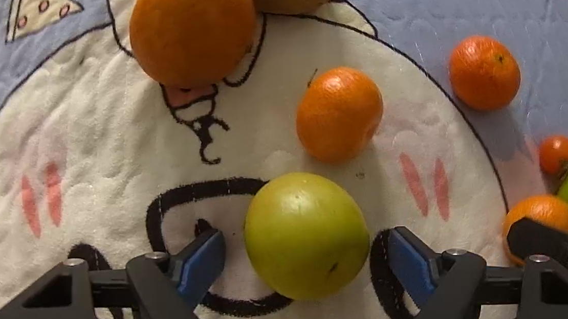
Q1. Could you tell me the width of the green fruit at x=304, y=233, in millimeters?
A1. Around 42mm, I'd say.

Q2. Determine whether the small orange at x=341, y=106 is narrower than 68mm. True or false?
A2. True.

